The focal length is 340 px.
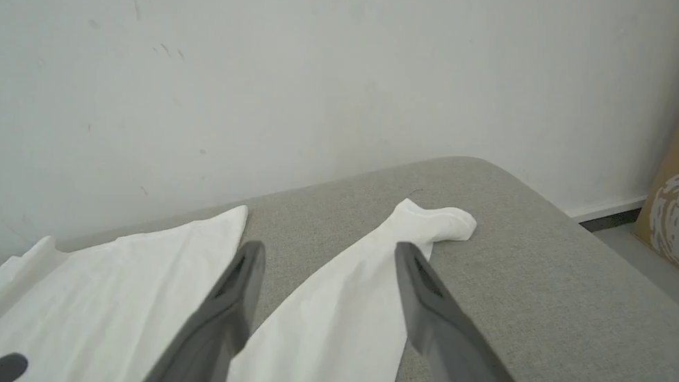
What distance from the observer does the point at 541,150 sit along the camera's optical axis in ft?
2.290

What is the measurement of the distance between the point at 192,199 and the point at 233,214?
222 mm

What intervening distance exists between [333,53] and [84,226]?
1.799ft

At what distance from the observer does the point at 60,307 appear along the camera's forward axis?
332 mm

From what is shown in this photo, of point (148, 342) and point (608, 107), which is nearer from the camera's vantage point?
point (148, 342)

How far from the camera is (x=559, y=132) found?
26.89 inches

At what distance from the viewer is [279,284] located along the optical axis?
32.2 centimetres

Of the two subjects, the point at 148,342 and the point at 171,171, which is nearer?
the point at 148,342

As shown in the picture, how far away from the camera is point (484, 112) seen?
0.629 m

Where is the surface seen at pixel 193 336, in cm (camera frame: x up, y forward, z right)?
(-3.1, 6.9, -3.1)

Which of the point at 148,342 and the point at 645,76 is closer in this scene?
the point at 148,342

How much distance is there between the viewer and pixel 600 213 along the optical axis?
818 mm

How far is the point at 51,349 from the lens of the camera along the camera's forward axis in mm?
286

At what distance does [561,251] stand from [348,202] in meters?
0.236

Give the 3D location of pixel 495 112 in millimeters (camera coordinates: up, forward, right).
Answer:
(142, 634, 284)

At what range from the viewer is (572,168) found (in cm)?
73.7

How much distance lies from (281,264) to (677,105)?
2.840 feet

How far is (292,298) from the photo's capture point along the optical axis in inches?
11.82

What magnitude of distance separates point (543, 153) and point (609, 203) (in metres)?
0.279

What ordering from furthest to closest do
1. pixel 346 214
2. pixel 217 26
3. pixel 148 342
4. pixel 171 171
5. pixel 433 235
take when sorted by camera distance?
pixel 171 171, pixel 217 26, pixel 346 214, pixel 433 235, pixel 148 342

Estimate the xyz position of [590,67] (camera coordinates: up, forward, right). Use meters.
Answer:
(0.220, 0.617, 0.448)

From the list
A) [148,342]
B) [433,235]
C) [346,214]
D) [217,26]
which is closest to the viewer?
[148,342]

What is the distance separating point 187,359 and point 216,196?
597mm
